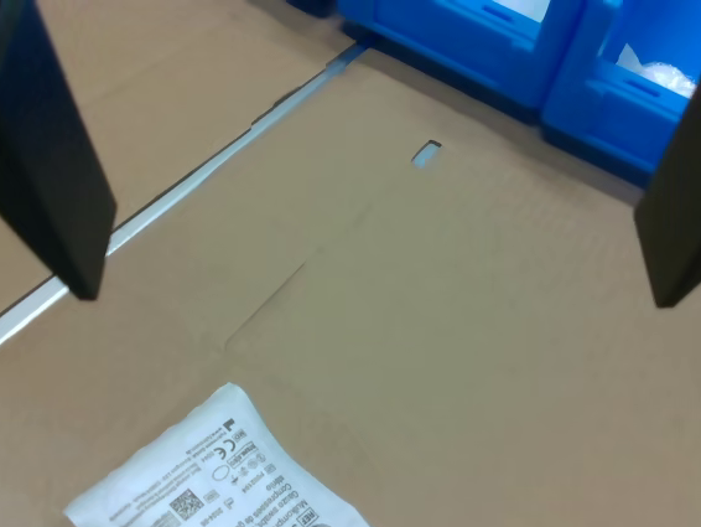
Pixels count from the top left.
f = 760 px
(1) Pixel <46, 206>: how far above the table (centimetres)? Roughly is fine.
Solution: ~21 centimetres
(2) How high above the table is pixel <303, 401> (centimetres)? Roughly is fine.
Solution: ~0 centimetres
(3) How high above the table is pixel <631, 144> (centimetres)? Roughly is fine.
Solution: ~3 centimetres
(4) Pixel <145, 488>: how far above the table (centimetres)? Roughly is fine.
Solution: ~3 centimetres
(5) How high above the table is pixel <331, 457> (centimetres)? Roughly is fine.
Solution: ~0 centimetres
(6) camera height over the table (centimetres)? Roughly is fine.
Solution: ~28 centimetres
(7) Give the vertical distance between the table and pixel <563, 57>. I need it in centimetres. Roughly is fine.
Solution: ~6 centimetres
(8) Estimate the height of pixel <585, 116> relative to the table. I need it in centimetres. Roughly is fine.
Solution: ~3 centimetres
